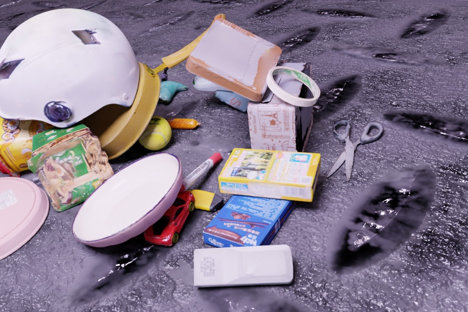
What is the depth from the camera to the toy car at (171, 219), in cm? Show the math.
Opposite edges: (192, 193), (148, 242)
Real size across the view ~ 9.8 cm
Size in the image = sqrt((192 - 148)**2 + (242 - 193)**2) = 66 px
Focal length ~ 470 px
Distance from the camera = focal length * real size / size in the image = 470 * 9.8 / 66 = 69.8 cm
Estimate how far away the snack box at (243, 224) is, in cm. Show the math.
Opposite edges: (204, 240), (294, 203)
Real size across the view ~ 14.3 cm
Size in the image = sqrt((294 - 204)**2 + (240 - 203)**2) = 97 px
Distance from the camera = focal length * real size / size in the image = 470 * 14.3 / 97 = 69.3 cm
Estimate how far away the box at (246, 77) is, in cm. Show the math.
Opposite edges: (203, 35), (307, 140)
Real size across the view ~ 25.1 cm
Size in the image = sqrt((307 - 203)**2 + (140 - 35)**2) = 148 px
Distance from the camera = focal length * real size / size in the image = 470 * 25.1 / 148 = 79.7 cm
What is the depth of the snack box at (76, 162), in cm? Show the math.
Opposite edges: (41, 132), (84, 201)
Real size across the view ~ 13.7 cm
Size in the image = sqrt((84 - 41)**2 + (201 - 132)**2) = 81 px
Distance from the camera = focal length * real size / size in the image = 470 * 13.7 / 81 = 79.5 cm
